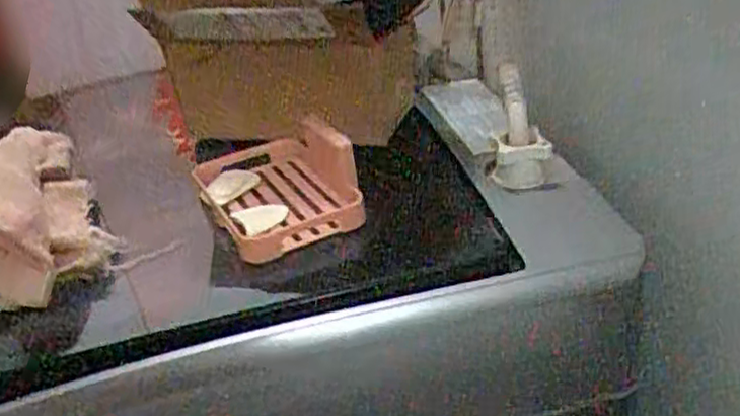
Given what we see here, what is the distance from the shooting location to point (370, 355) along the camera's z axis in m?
0.412

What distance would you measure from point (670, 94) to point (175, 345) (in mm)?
294

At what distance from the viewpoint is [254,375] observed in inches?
15.90

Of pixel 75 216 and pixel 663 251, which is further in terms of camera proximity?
pixel 75 216

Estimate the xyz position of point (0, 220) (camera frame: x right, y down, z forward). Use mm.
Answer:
(-220, 8, 431)

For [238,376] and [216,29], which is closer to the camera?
[238,376]

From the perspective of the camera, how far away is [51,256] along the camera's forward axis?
431 millimetres

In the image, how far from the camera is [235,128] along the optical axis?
606 mm

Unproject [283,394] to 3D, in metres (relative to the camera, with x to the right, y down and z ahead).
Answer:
(-0.049, 0.105, 0.410)

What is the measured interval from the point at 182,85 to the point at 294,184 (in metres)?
0.156

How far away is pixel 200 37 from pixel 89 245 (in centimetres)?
18.3

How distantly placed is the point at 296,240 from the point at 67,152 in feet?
0.693

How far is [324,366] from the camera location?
410mm

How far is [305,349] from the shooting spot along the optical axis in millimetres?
407

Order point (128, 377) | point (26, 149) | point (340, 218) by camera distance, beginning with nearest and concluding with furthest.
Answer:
1. point (128, 377)
2. point (340, 218)
3. point (26, 149)

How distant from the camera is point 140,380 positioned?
1.294 ft

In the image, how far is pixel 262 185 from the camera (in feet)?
1.712

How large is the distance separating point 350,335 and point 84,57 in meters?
0.454

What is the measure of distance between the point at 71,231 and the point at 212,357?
0.139 metres

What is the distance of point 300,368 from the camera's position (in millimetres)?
409

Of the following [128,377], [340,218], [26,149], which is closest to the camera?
[128,377]

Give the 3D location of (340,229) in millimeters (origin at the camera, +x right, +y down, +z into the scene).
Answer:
(-19, 14, 457)

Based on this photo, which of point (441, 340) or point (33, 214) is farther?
point (33, 214)
